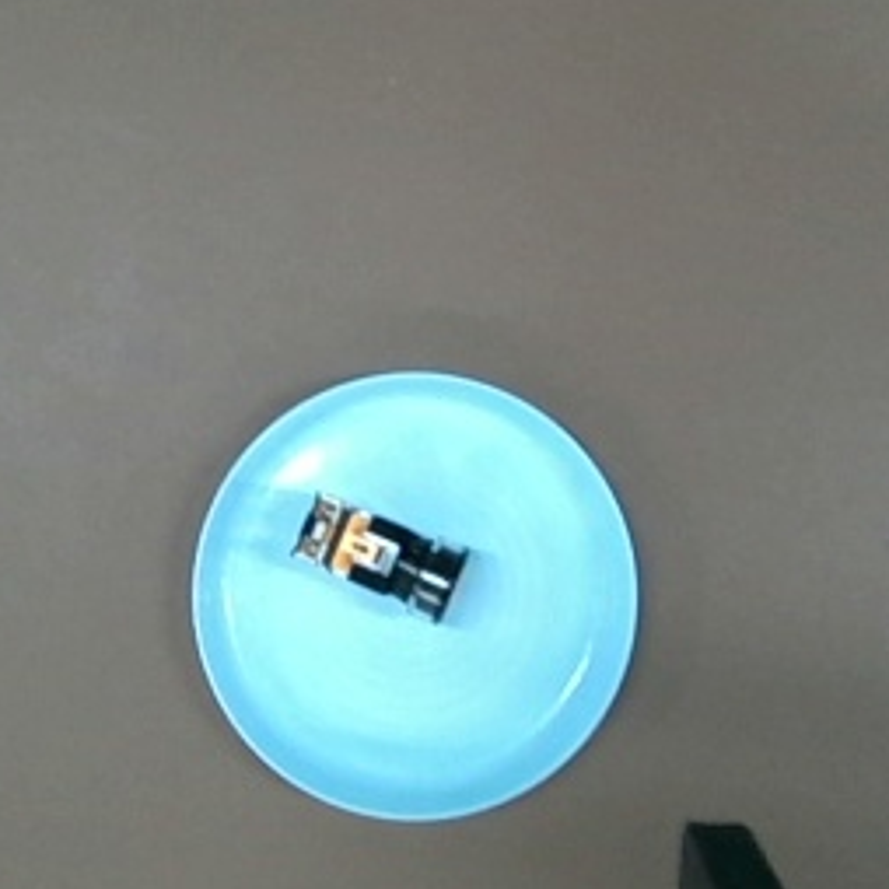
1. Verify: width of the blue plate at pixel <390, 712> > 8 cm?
yes
